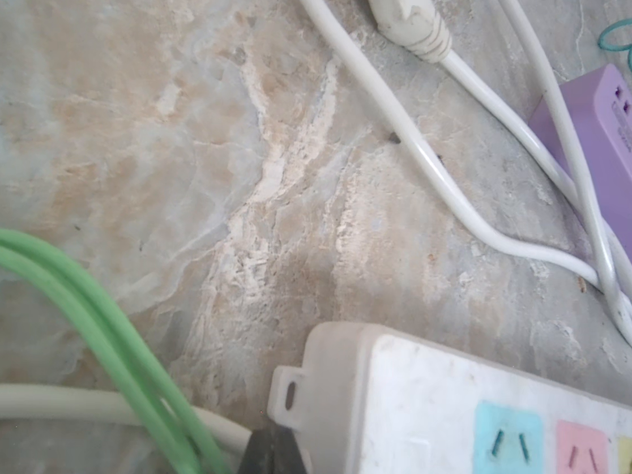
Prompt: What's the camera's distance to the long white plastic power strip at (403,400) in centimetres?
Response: 10.2 centimeters

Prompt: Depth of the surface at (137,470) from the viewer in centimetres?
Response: 9.1 centimeters

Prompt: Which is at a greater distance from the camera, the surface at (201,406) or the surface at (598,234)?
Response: the surface at (598,234)

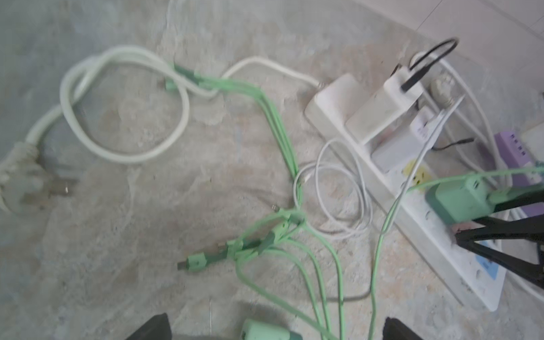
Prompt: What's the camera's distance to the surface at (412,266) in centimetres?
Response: 25.6 centimeters

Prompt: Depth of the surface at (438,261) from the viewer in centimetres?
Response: 24.9 centimeters

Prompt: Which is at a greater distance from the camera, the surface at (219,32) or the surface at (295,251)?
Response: the surface at (219,32)

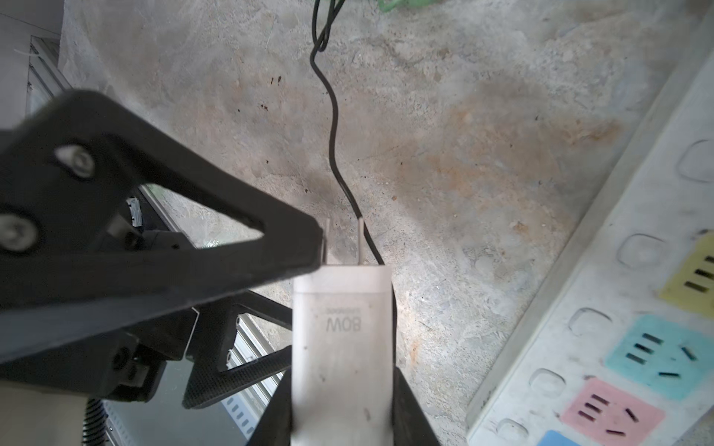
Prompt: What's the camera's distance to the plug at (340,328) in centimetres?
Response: 7.4 centimeters

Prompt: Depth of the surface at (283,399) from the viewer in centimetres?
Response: 7.7 centimeters

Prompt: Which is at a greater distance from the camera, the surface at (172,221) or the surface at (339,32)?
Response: the surface at (172,221)

